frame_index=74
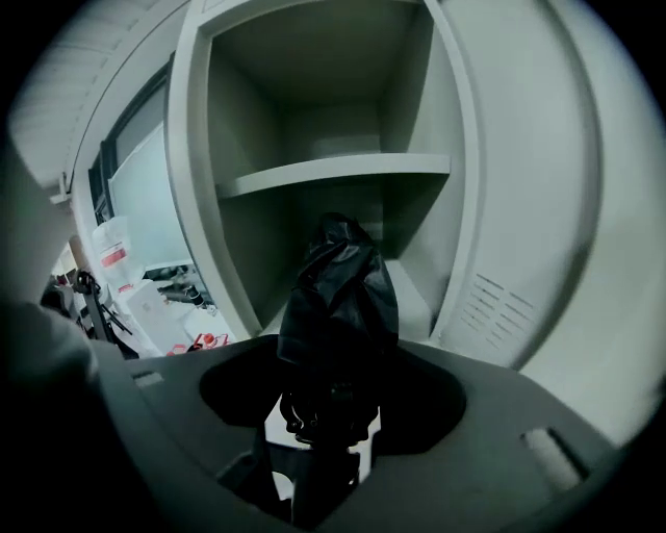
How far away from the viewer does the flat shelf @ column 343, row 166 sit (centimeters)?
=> 14.6 centimeters.
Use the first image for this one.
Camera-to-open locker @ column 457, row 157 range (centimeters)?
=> 11.9 centimeters.
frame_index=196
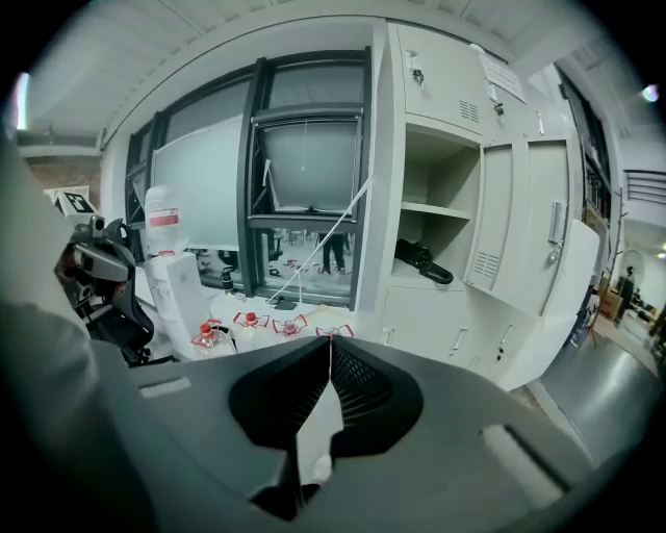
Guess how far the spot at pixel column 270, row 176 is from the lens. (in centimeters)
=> 123.3 centimeters.
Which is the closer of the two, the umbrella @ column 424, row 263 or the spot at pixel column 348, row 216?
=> The umbrella @ column 424, row 263.
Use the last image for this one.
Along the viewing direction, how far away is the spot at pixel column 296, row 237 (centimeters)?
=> 131.7 centimeters.
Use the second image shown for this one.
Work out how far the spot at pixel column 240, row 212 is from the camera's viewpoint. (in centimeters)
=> 109.5 centimeters.
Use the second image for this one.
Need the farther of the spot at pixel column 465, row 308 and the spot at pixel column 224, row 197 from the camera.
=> The spot at pixel column 224, row 197.
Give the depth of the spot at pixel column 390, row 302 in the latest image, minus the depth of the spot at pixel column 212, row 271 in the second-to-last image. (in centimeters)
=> 29.4 centimeters.
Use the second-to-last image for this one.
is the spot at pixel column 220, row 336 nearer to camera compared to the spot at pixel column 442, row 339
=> No.
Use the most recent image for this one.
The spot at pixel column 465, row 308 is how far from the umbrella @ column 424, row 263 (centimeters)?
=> 21.2 centimeters.
